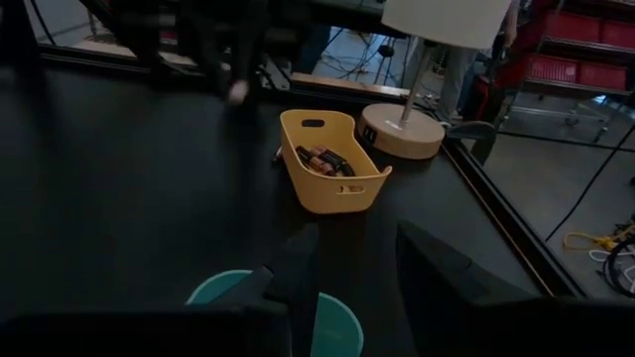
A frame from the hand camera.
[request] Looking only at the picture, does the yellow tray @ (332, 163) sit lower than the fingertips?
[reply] No.
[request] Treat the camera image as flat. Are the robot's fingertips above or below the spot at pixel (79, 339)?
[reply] The robot's fingertips appear above the spot at pixel (79, 339) in the camera image.
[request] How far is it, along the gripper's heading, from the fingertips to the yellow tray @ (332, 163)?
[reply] The forward distance from the fingertips along the tool axis to the yellow tray @ (332, 163) is 29.9 centimetres.
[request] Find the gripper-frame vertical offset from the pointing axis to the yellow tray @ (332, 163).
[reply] The TCP, moving up or down in the tool frame to center on the yellow tray @ (332, 163), needs to go 7.0 centimetres down.
